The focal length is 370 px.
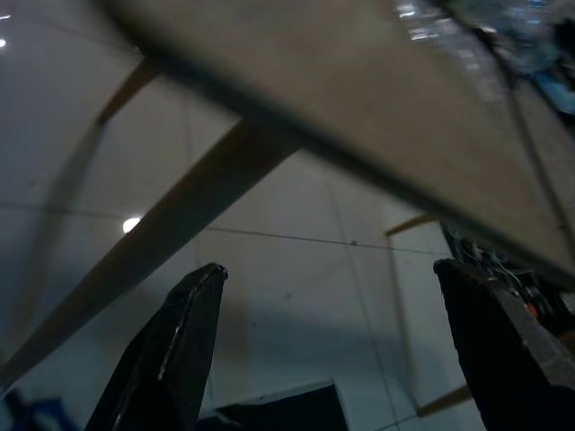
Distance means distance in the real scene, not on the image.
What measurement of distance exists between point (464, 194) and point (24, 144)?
0.974 m

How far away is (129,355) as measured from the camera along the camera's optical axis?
0.075 meters

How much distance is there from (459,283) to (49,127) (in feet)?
3.398

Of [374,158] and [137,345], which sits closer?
[137,345]

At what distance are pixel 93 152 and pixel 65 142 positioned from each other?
0.215 feet

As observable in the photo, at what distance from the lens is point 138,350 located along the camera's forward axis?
2.79 inches

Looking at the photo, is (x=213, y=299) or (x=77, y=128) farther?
(x=77, y=128)

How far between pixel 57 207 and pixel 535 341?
968 millimetres

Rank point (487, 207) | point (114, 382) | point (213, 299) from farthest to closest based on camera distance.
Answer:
1. point (487, 207)
2. point (213, 299)
3. point (114, 382)

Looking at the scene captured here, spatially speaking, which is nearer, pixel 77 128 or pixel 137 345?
pixel 137 345

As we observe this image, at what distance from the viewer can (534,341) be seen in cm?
7.2

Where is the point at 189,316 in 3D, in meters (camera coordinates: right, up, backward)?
(-0.022, -0.022, -0.077)

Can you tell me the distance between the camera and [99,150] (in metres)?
0.933

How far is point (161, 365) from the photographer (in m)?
0.070

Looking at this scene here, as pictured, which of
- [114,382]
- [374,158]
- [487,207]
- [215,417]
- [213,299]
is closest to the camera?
[114,382]

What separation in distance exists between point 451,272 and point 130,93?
3.163ft

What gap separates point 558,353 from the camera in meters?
0.069

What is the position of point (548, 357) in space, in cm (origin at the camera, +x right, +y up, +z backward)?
(4.8, -2.7, -6.8)

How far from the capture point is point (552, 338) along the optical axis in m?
0.072

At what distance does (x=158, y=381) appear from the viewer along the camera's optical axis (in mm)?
66

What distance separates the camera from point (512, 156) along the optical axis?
0.924 ft

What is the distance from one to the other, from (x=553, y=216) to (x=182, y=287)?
292mm

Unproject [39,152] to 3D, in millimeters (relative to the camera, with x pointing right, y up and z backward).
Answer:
(-588, 146, -853)
